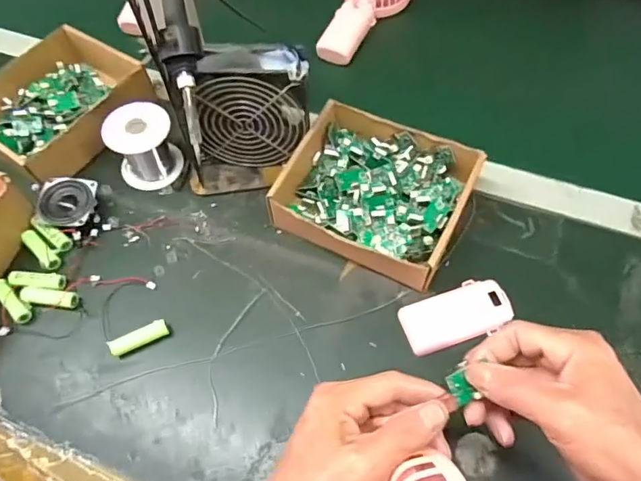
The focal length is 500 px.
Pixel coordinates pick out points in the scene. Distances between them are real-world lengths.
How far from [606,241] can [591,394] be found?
0.791 feet

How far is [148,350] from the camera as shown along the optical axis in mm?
440

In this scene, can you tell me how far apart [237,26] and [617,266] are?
65.6 centimetres

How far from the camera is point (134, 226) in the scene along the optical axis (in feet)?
1.639

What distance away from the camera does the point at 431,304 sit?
1.465 feet

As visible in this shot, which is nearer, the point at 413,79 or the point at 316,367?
the point at 316,367

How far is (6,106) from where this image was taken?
54.7 centimetres

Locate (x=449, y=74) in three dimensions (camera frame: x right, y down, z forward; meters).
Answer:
(0.193, -0.248, 0.750)

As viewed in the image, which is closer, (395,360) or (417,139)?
(395,360)

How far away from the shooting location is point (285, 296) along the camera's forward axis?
1.496 ft

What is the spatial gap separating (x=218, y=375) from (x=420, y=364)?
0.566 feet

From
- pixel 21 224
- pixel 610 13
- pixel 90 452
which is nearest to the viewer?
pixel 90 452

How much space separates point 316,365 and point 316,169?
20.0 centimetres

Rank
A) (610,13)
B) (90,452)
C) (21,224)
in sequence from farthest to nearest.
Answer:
(610,13) → (21,224) → (90,452)

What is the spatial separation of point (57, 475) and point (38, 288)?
164 millimetres

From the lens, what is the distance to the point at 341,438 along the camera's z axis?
0.295 meters

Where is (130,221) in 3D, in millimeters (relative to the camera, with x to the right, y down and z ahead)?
(-191, -19, 503)

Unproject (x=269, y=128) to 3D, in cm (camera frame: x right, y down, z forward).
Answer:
(-4.9, -10.8, 48.2)

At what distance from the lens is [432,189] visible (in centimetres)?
47.7

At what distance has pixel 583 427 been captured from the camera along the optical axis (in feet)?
0.877

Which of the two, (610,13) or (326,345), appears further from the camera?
(610,13)

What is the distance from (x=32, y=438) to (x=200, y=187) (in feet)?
0.869

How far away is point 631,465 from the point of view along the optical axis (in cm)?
25.4
